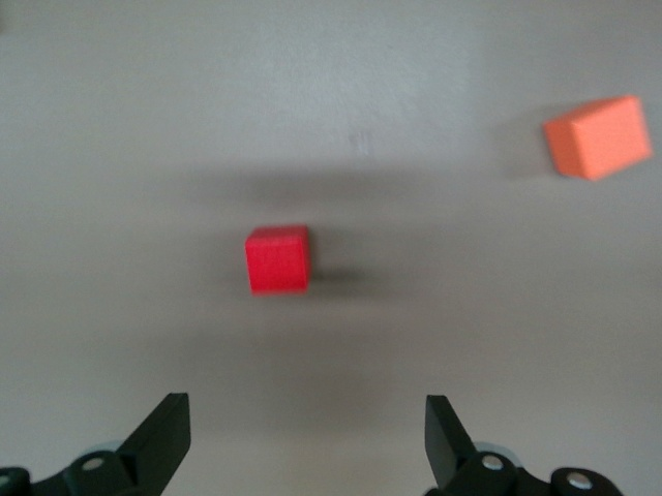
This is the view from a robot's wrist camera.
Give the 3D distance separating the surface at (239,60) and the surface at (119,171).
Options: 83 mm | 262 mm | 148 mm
148 mm

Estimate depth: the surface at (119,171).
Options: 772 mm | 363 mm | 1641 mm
363 mm

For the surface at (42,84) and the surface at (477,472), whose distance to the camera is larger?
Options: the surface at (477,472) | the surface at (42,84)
the surface at (42,84)

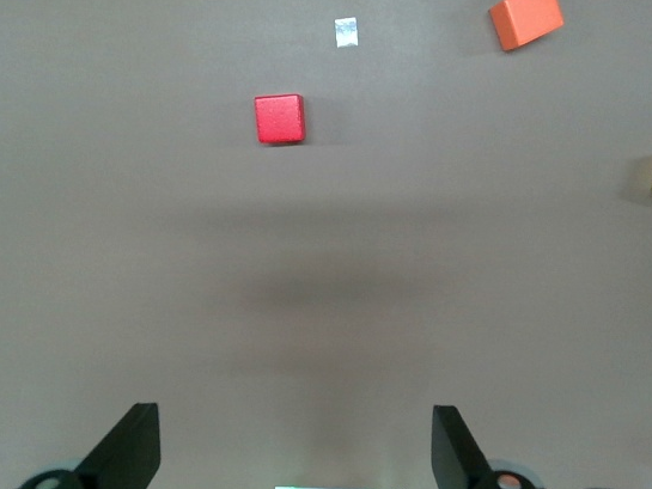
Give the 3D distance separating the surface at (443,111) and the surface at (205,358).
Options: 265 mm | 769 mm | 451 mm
451 mm

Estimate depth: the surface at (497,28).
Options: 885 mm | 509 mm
509 mm

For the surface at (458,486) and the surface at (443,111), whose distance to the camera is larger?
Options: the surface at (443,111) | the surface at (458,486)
the surface at (443,111)

